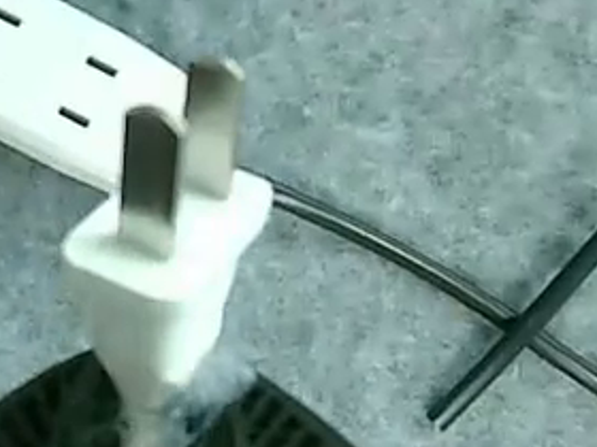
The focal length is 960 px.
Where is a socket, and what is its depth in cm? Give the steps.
Location: (41, 73)
Endpoints: (21, 152), (92, 18)
Apparent span = √((92 − 21)² + (152 − 18)²) = 152 px
True span ≈ 3.1 cm
Depth = focal length × true span ÷ apparent span = 960 × 3.1 ÷ 152 = 19.6 cm
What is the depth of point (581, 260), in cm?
21.0
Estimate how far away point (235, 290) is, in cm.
20.8
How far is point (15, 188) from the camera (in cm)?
20.7
